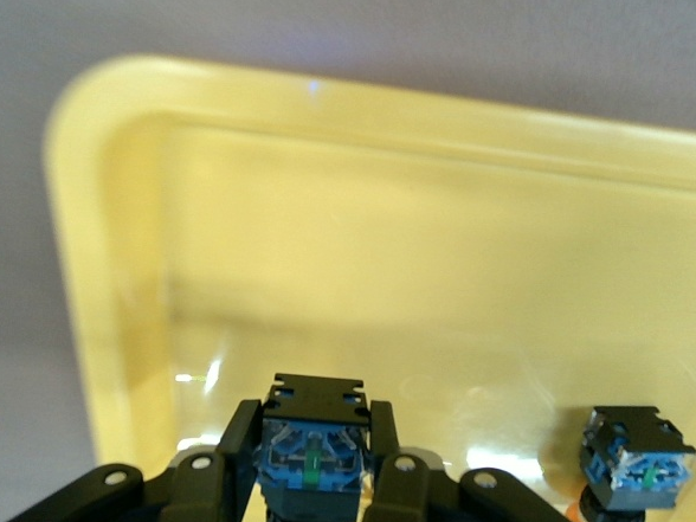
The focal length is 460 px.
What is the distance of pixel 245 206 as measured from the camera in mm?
174

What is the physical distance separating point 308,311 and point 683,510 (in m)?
0.254

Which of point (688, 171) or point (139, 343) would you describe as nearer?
point (688, 171)

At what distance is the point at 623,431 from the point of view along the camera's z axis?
0.711ft

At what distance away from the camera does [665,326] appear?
0.207m

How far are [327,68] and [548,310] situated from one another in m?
0.137

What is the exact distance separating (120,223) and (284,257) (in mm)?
61

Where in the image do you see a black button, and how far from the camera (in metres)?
[313, 450], 0.131 metres

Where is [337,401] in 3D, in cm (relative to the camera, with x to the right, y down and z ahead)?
(-0.3, 4.5, 14.7)

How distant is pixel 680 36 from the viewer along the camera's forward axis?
152 millimetres

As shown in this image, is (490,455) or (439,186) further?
(490,455)

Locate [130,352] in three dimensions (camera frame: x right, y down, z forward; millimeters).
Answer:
(-84, 35, 177)

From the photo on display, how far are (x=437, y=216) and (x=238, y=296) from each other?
3.46 inches

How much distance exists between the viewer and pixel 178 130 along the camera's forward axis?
0.158 metres

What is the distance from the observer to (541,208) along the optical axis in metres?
0.179

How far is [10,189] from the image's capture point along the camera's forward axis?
0.170m

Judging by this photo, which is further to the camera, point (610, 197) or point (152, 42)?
point (610, 197)

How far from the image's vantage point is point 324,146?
16.5 centimetres
